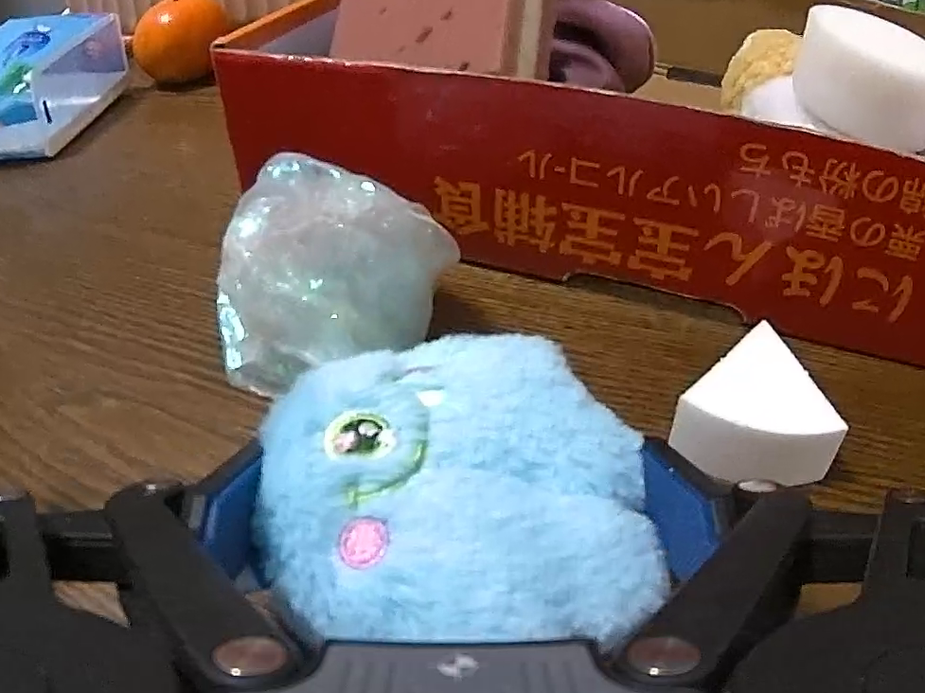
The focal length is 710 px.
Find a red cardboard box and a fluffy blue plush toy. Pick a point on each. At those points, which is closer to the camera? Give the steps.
Red cardboard box: pixel (696, 225), depth ≈ 19.7 cm
Fluffy blue plush toy: pixel (450, 481), depth ≈ 11.3 cm
Compare the depths: 11.3 < 19.7
Closer: fluffy blue plush toy
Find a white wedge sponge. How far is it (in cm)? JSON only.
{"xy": [757, 415], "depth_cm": 15.7}
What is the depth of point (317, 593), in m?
0.103
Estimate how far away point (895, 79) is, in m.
0.197
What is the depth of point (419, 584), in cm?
10.0
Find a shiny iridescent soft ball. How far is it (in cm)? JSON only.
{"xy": [317, 292], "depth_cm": 16.5}
